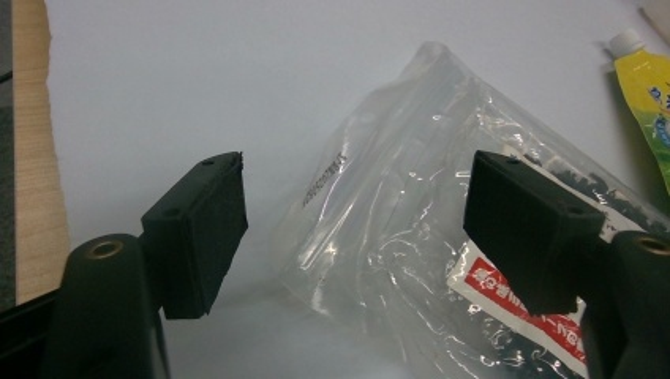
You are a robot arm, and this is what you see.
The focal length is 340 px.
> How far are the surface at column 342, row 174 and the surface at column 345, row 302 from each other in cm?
Roughly 6.1 cm
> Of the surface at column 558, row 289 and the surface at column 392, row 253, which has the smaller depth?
The surface at column 558, row 289
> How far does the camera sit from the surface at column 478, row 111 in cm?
Roughly 22.6 cm
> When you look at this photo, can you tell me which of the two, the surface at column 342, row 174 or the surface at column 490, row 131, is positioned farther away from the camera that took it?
The surface at column 490, row 131
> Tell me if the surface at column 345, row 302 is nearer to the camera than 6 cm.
Nope
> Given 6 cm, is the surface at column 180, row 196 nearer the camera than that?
Nope
